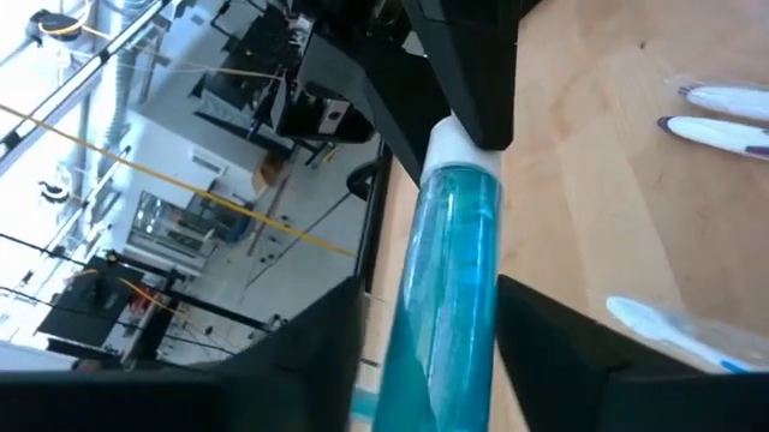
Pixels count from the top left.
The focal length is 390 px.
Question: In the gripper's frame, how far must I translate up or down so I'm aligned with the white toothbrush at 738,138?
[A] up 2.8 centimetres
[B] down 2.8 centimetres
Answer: [A]

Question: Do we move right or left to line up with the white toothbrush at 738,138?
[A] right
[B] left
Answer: [A]

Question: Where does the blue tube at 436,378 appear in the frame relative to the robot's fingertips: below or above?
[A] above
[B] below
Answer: [B]

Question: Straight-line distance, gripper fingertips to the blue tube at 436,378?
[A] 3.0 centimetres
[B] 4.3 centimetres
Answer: [B]

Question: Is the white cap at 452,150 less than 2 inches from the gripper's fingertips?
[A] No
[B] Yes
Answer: [B]

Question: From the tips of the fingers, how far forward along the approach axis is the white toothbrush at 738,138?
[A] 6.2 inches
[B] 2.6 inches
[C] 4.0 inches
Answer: [C]

